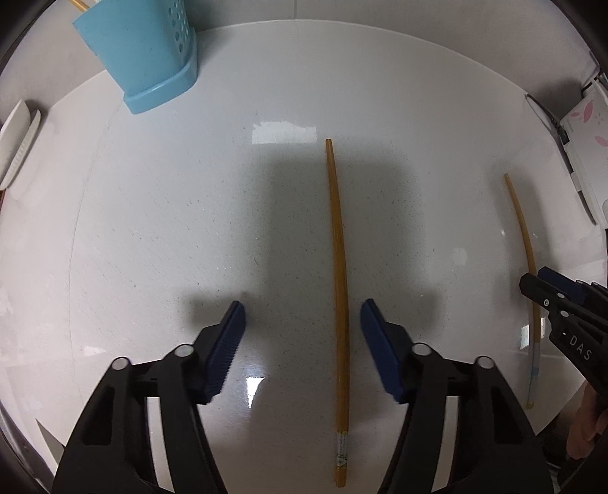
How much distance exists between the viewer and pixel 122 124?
6.70 inches

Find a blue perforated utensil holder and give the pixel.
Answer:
[151, 57]
